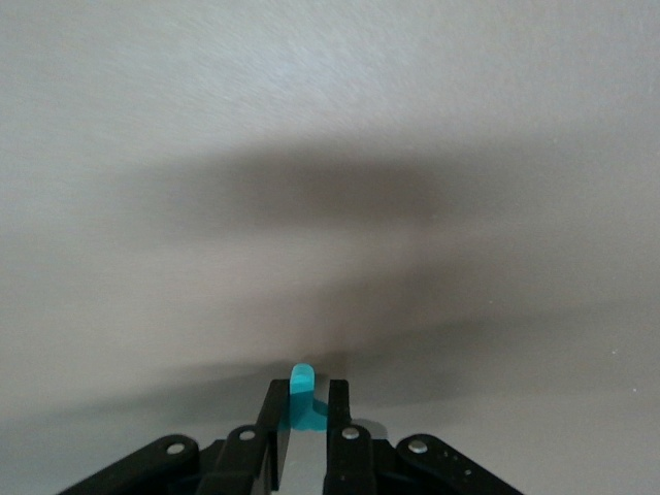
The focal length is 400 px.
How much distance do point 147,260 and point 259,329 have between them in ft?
0.161

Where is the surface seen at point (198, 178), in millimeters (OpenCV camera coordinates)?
(-47, -25, 139)

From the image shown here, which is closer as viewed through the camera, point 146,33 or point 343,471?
point 343,471

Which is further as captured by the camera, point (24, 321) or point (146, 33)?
point (24, 321)

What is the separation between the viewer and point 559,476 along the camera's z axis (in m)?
0.180

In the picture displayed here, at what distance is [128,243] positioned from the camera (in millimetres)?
146

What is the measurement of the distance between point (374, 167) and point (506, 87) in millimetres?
50

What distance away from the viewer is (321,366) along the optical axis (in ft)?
0.531

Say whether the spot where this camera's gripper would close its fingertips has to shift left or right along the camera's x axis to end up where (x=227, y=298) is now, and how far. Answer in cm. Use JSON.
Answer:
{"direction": "left", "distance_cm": 3.0}

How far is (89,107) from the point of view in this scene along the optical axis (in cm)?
13.2

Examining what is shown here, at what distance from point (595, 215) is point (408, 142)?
7.3 cm

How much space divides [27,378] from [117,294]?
0.058 m

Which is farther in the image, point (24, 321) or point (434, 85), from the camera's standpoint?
point (24, 321)

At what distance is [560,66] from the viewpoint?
128mm

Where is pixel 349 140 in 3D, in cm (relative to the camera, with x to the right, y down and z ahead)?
(0.5, -3.8, 13.5)

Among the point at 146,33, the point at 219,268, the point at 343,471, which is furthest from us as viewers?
the point at 219,268

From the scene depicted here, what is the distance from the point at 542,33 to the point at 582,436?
16.3 centimetres

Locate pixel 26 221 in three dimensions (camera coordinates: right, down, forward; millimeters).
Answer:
(-111, -11, 143)

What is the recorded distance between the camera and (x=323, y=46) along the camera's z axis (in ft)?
0.414

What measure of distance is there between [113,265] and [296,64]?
9.8 cm

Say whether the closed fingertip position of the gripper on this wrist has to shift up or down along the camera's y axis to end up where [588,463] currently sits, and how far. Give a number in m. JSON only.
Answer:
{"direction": "down", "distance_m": 0.033}

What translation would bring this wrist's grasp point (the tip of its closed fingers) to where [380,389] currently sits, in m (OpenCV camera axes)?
(0.030, -0.005, 0.001)

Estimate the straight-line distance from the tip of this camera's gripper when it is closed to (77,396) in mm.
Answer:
97

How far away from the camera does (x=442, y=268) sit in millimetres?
149

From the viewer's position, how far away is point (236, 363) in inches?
6.35

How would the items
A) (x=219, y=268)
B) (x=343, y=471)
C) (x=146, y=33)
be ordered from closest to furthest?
(x=343, y=471)
(x=146, y=33)
(x=219, y=268)

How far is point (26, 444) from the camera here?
0.173 meters
